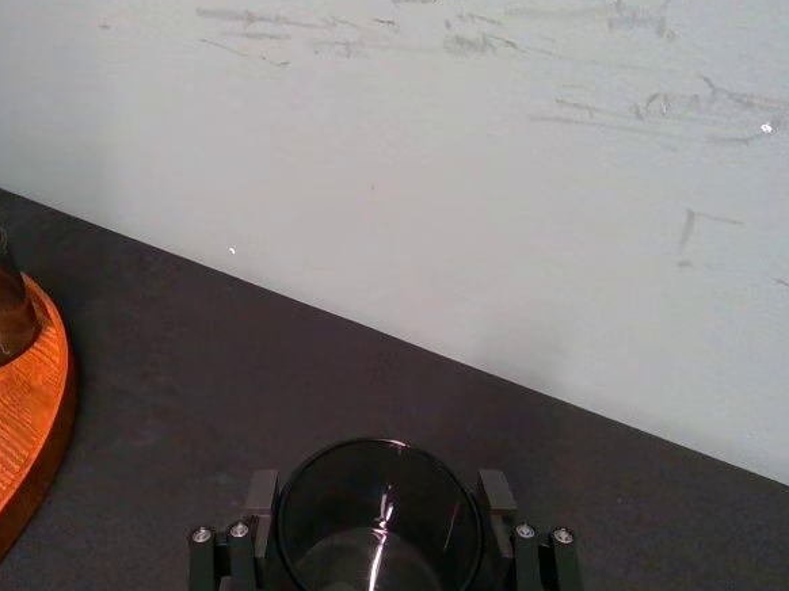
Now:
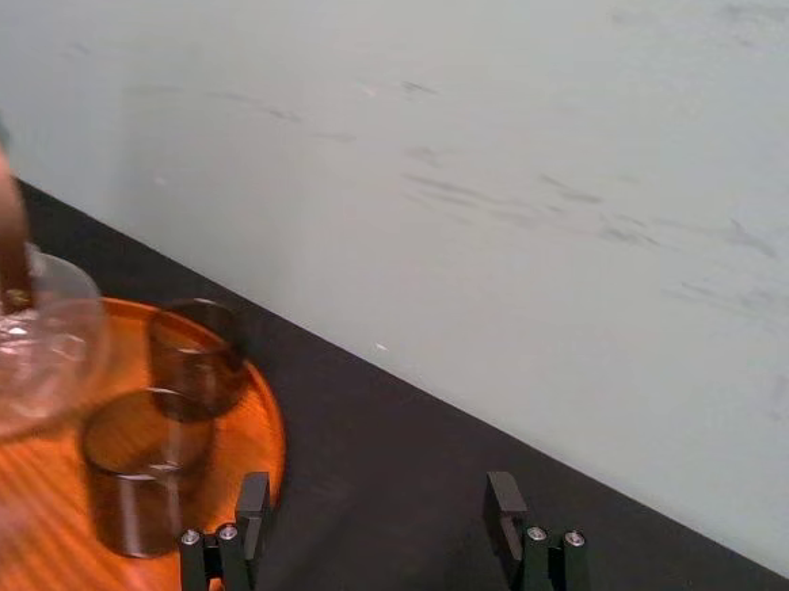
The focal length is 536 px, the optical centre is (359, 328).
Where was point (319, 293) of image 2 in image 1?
[148, 194]
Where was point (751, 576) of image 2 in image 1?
[666, 460]
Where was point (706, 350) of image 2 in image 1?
[597, 189]
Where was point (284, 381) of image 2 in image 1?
[101, 308]
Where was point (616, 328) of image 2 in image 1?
[485, 178]
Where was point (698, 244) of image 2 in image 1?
[571, 37]
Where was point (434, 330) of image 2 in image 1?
[281, 217]
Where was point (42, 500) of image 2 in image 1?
out of view
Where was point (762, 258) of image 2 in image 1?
[655, 42]
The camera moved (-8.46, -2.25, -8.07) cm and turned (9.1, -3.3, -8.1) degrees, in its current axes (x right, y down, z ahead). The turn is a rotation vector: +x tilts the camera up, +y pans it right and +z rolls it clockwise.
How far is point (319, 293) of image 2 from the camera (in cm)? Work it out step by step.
In image 1: (148, 194)
Lens distortion: small
With the camera's turn undone = (148, 194) rotated by (-9.1, 3.3, 8.1) degrees = (202, 259)
Disparity in x = 202 - 319 = -117 px
Pixels from centre = 202 - 359 = -157 px
Depth = (focal length · move right - pixels from centre · move ahead) / disparity = (536 · (-8.46) - (-157) · (-8.07)) / (-117) = (-4534.56 - 1266.99) / (-117) = -5801.55 / (-117) = 49.6 cm
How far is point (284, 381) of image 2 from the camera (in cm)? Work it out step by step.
In image 1: (101, 308)
Lens distortion: small
With the camera's turn undone = (101, 308) rotated by (-9.1, 3.3, 8.1) degrees = (137, 359)
Disparity in x = 137 - 284 = -147 px
Pixels from centre = 137 - 359 = -222 px
Depth = (focal length · move right - pixels from centre · move ahead) / disparity = (536 · (-8.46) - (-222) · (-8.07)) / (-147) = (-4534.56 - 1791.54) / (-147) = -6326.1 / (-147) = 43.0 cm
